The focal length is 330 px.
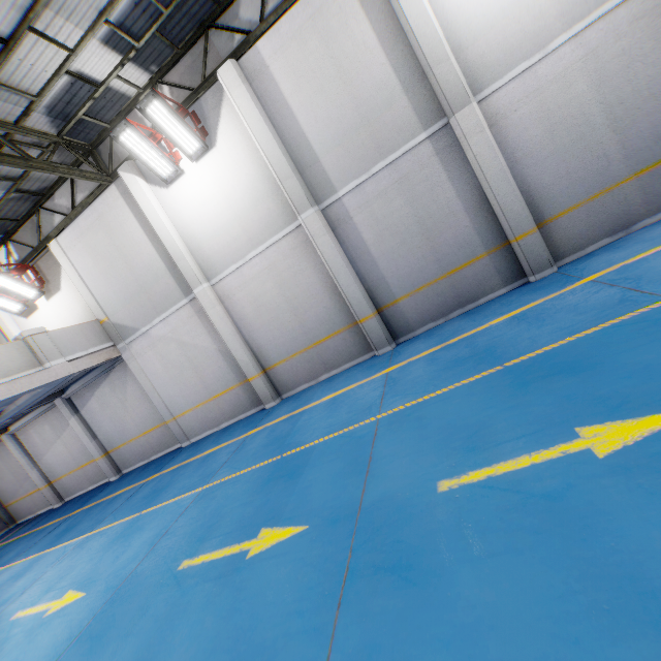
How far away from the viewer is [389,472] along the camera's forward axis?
12.5ft

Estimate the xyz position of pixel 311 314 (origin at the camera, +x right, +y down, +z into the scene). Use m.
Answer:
(-0.53, -0.44, 9.17)

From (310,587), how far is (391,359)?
5391 mm

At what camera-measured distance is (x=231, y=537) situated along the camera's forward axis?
4344 millimetres

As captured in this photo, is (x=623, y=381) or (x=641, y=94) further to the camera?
(x=641, y=94)

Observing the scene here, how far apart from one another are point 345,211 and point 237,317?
4.34 m

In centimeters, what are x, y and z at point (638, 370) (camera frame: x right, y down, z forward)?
(296, 38, 317)

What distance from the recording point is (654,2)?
6016 millimetres

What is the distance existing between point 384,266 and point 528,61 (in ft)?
16.2

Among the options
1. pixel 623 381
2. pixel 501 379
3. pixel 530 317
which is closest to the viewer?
pixel 623 381

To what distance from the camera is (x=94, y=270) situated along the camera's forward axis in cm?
1058

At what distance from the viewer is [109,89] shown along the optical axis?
8.23 m

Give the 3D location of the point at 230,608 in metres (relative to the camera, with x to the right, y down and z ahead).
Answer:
(-0.95, 2.67, 3.17)

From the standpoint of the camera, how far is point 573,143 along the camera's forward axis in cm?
681

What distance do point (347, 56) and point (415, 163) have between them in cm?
279

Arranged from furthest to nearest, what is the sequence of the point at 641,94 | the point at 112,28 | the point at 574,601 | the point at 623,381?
the point at 112,28, the point at 641,94, the point at 623,381, the point at 574,601

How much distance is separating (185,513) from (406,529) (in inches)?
186

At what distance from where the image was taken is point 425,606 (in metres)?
2.22

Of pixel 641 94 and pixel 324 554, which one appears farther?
pixel 641 94

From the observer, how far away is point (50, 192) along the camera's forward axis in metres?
10.2

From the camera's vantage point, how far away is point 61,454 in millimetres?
13625

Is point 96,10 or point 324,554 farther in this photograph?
point 96,10

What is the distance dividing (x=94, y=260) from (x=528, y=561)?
12.7 m
